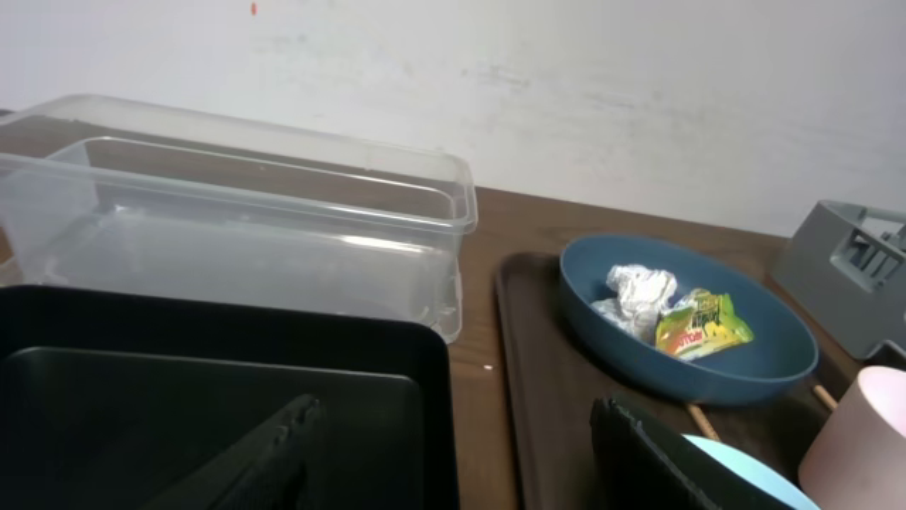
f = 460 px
From the jaws, the black tray at column 143, row 377 is off to the left as seen in the photo.
For the yellow-green snack wrapper to be centred across the width of the image, it must move to the left.
Relative to the bowl at column 756, row 381, the black tray at column 143, row 377 is on the left in the image.
